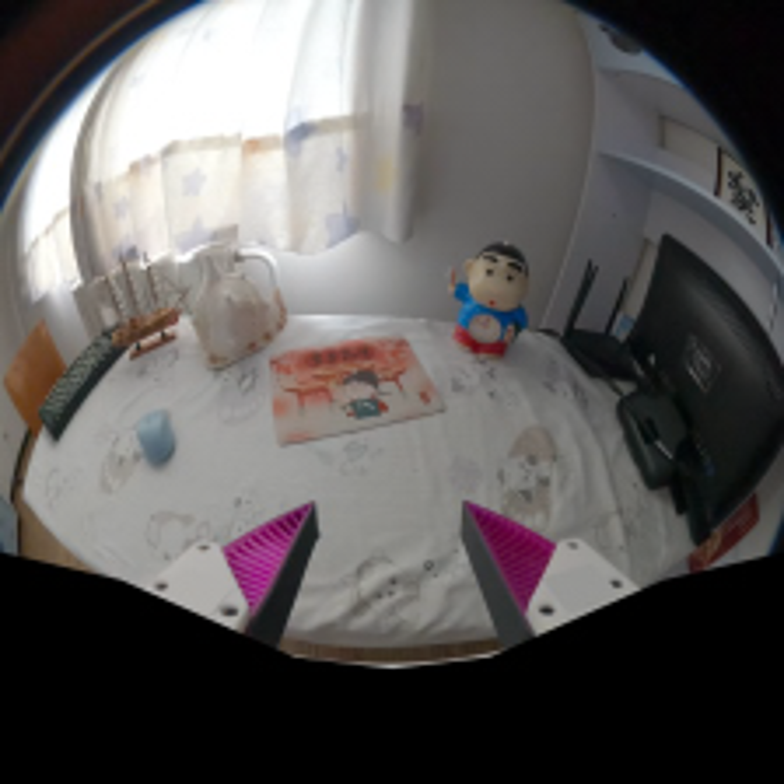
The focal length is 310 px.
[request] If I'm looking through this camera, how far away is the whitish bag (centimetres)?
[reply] About 45.6 centimeters
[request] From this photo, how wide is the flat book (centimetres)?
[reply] About 25.5 centimeters
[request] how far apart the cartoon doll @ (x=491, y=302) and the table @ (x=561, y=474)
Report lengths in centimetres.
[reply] About 30.3 centimeters
